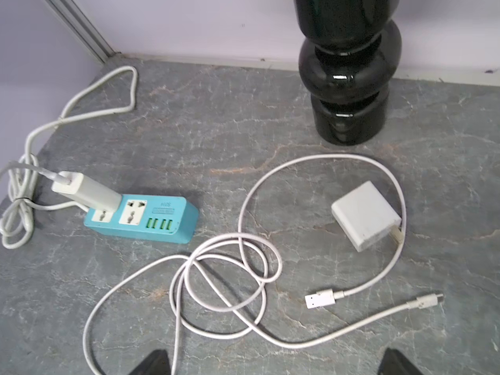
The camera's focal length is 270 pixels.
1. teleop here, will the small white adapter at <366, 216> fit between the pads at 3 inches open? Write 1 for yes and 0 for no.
1
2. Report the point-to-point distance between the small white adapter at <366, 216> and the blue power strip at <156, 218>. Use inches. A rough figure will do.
Around 10 inches.
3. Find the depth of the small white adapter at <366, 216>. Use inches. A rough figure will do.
Around 10 inches.
